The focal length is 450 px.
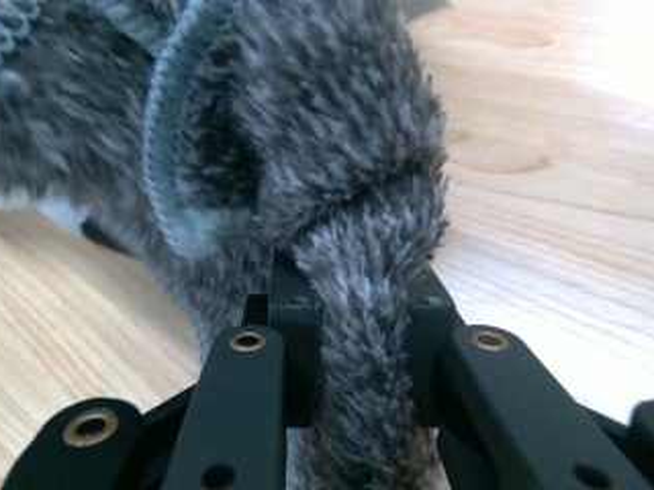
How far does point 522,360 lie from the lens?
6.8 centimetres

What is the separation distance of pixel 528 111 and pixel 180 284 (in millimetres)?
154

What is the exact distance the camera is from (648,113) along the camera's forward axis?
0.174m

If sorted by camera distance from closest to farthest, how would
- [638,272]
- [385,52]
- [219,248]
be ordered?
[385,52] → [219,248] → [638,272]

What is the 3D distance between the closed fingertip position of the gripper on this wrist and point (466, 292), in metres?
0.069

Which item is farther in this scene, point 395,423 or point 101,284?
point 101,284

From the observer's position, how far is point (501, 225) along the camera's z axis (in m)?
0.169

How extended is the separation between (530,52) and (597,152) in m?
0.057

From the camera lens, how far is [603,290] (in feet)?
0.499

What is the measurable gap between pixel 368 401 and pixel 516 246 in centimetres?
11.2

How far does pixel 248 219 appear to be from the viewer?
0.107 meters

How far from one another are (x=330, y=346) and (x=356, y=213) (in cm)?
2.4

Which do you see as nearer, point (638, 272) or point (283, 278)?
point (283, 278)

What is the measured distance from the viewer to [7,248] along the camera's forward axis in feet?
0.754

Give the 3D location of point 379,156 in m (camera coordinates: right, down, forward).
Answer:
(0.009, -0.015, 0.076)

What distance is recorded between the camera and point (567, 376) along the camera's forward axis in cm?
14.5

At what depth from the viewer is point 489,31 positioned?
0.208 meters

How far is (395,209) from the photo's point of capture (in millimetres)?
78

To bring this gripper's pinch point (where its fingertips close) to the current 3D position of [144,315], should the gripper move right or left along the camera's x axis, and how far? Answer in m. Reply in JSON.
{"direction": "left", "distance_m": 0.084}

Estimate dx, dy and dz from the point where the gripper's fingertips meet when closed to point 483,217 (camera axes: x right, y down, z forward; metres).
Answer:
(0.056, -0.017, 0.060)

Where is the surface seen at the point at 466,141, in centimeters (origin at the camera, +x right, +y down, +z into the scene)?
(5.8, -4.3, 18.7)

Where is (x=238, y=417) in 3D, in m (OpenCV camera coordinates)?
(-0.011, 0.022, 0.055)

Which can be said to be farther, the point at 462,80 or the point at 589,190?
the point at 462,80

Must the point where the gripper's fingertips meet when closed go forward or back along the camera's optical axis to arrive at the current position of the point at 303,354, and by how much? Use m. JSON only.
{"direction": "back", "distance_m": 0.036}

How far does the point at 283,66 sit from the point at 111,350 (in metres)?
0.162

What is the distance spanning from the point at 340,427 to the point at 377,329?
0.062ft

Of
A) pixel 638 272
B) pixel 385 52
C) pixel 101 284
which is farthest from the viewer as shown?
pixel 101 284
